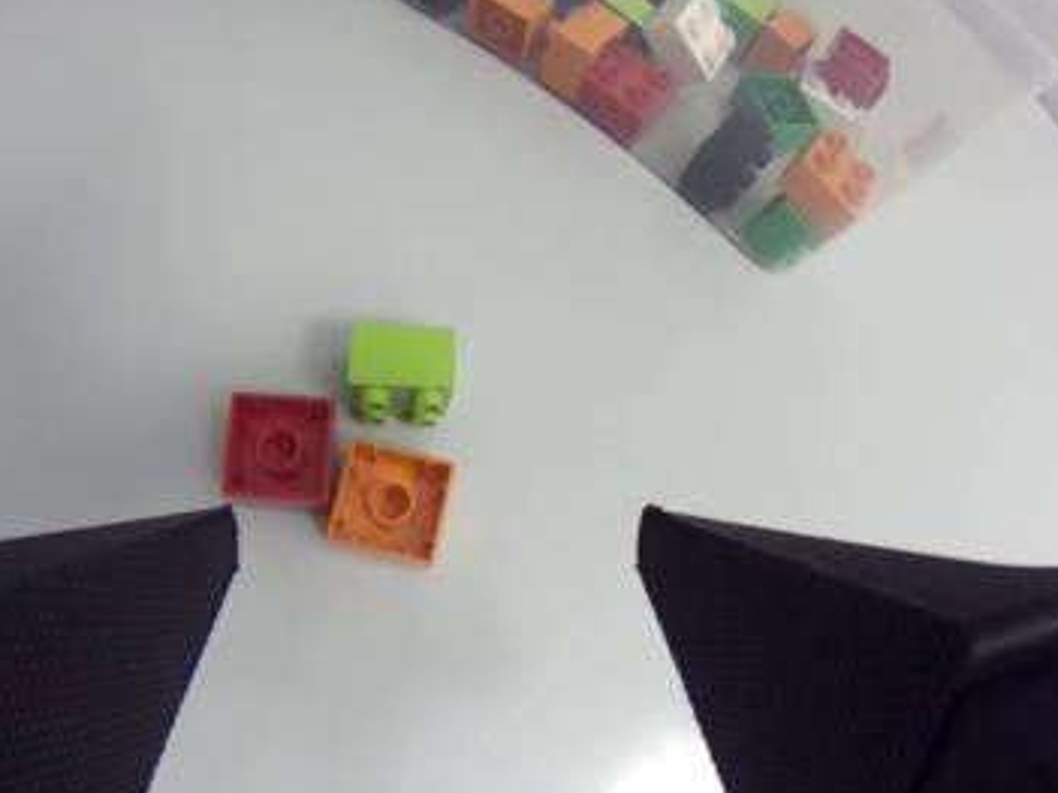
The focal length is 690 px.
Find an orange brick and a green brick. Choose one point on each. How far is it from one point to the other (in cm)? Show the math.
Orange brick: pixel (824, 185), depth ~ 21.0 cm
Green brick: pixel (396, 354), depth ~ 20.0 cm
Difference across the image ~ 15.9 cm
Depth difference = 21.0 - 20.0 = 1.0 cm
Total distance = sqrt(difference across the image**2 + depth difference**2) = sqrt(15.9**2 + 1.0**2) = 15.9 cm
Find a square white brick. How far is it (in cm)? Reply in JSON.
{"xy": [691, 37], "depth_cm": 20.5}
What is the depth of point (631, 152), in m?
0.28
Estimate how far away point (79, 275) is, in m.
0.23
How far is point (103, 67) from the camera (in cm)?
27.0
